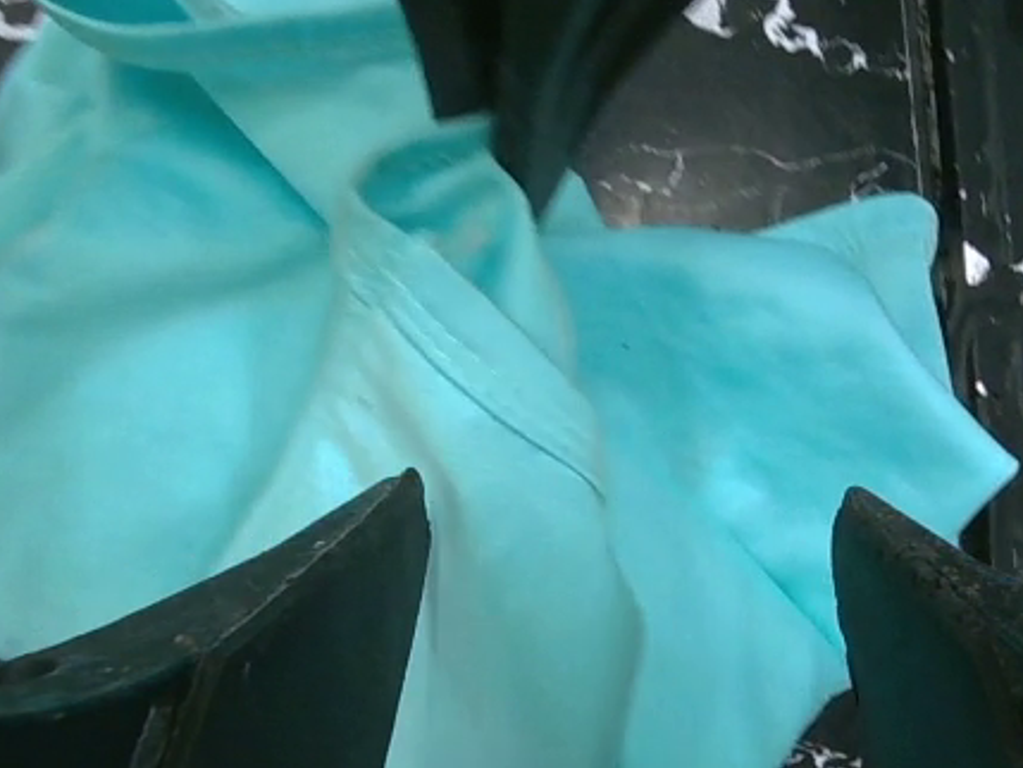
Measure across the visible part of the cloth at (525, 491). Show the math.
True size ≈ 28.2 cm
Edge pixels: (0, 84), (812, 714)
Size in the image = √((812 − 0)² + (714 − 84)²) = 1028 px
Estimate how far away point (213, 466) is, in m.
0.234
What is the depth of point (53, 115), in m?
0.242
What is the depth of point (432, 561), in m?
0.157
